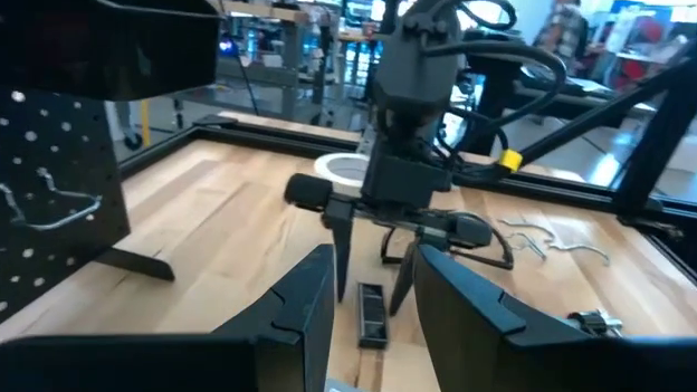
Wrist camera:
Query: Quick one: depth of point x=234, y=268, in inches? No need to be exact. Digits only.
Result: 14
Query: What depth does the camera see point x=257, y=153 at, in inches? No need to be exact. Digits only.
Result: 24
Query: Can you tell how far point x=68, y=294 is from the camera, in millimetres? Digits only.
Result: 295
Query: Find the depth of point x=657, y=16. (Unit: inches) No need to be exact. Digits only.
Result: 149
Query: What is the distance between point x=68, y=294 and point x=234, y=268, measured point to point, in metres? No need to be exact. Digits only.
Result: 0.13
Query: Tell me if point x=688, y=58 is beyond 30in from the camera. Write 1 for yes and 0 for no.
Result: 0
